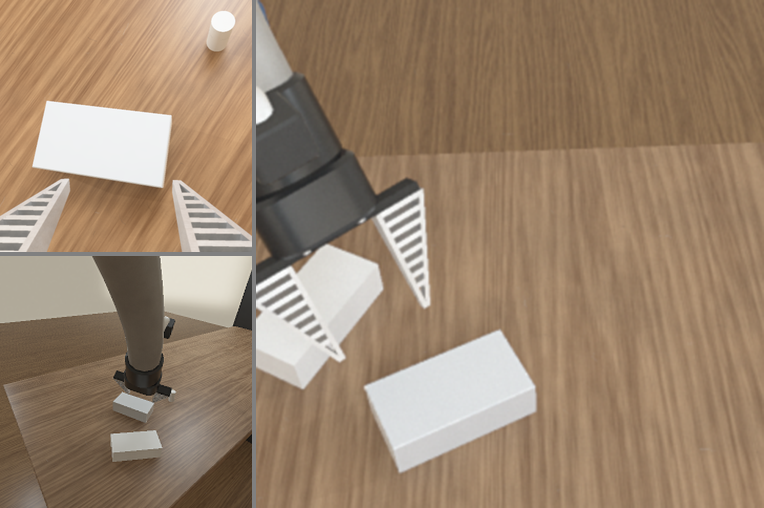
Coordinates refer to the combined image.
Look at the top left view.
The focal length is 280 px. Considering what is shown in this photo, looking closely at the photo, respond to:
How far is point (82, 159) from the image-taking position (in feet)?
0.65

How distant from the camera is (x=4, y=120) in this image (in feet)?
0.81

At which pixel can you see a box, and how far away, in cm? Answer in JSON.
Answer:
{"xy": [104, 143], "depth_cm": 19.8}

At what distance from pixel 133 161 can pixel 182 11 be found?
0.459 feet

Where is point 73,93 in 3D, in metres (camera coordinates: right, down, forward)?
(-0.045, -0.028, 0.243)

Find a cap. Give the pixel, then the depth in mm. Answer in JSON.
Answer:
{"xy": [220, 30], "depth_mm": 200}

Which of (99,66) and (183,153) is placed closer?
(183,153)

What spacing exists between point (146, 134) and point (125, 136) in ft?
0.05

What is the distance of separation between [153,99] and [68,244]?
133 mm

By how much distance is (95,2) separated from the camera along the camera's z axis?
0.846ft

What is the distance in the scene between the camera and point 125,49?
24.4cm

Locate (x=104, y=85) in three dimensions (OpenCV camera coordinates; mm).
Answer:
(-18, -34, 240)

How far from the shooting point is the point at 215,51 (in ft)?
0.75

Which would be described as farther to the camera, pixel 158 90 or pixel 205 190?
pixel 158 90

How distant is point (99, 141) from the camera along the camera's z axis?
0.654 ft

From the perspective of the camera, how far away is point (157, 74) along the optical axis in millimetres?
234

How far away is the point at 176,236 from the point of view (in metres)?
0.21

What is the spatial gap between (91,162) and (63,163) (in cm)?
2.0

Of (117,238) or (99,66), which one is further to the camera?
(99,66)
